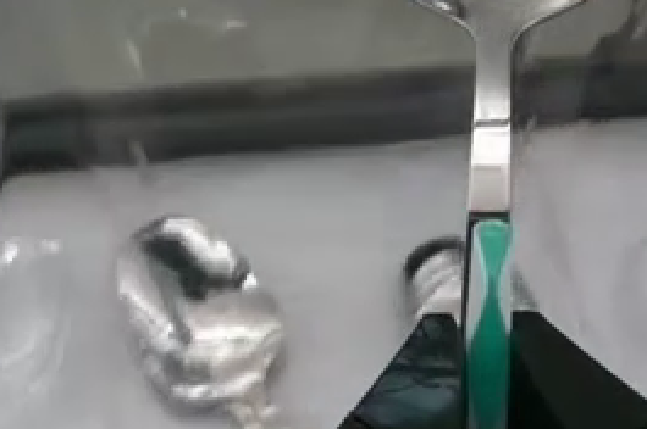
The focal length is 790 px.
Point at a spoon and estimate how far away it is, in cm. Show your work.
Location: (196, 298)
Opposite edges: (148, 376), (285, 331)
Size in the image = sqrt((285 - 148)^2 + (376 - 331)^2) = 144 px
Actual size ≈ 4.1 cm
Depth = focal length * actual size / size in the image = 790 * 4.1 / 144 = 22.5 cm
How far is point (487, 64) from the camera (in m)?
0.109
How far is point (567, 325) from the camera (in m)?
0.257
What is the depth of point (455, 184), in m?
0.283
